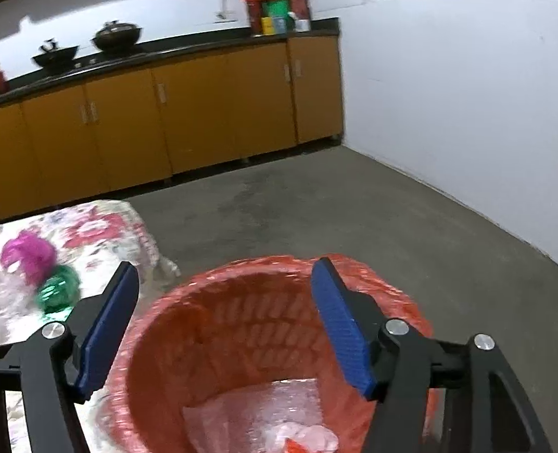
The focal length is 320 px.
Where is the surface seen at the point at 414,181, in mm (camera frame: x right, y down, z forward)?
(741, -221, 1629)

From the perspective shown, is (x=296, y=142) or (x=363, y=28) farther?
(x=296, y=142)

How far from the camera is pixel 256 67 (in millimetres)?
1652

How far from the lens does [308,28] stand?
1.84 m

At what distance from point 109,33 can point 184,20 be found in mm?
663

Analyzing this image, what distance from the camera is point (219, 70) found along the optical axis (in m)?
1.58

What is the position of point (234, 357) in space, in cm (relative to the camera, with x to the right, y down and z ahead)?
(-5.2, 17.3, 39.6)

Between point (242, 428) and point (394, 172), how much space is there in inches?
63.68

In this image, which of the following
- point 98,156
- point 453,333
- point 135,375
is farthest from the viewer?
point 98,156

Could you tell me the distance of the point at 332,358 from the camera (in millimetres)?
387

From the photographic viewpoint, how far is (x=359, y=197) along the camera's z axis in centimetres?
153.7

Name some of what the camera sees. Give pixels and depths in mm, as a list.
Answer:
- red-lined bin [242,365]: 409 mm

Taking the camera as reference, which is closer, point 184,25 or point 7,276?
point 7,276

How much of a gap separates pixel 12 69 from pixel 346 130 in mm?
2369

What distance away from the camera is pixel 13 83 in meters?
1.45

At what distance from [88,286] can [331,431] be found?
384 mm

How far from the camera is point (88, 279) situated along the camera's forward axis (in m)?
0.35

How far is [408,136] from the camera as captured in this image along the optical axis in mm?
1581
